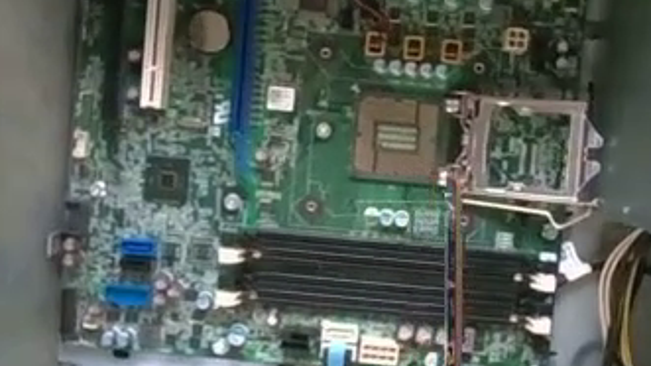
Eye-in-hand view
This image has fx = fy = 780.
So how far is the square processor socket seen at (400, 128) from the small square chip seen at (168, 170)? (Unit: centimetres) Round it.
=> 12 centimetres
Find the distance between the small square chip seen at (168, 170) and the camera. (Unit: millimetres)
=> 382 millimetres
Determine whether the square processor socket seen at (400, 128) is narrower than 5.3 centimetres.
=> yes
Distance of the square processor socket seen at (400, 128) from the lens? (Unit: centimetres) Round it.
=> 38 centimetres
